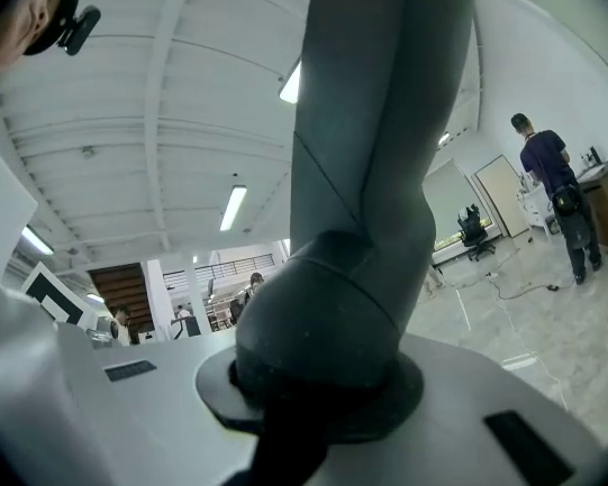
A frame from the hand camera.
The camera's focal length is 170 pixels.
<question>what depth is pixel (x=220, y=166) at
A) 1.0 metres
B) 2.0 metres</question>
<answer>B</answer>
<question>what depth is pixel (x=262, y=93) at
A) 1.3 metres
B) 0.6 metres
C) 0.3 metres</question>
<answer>A</answer>
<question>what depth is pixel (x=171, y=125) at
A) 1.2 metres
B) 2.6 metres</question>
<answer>A</answer>
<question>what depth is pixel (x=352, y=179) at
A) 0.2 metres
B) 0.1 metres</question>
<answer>B</answer>
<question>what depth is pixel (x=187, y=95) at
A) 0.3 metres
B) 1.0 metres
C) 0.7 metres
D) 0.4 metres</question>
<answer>B</answer>
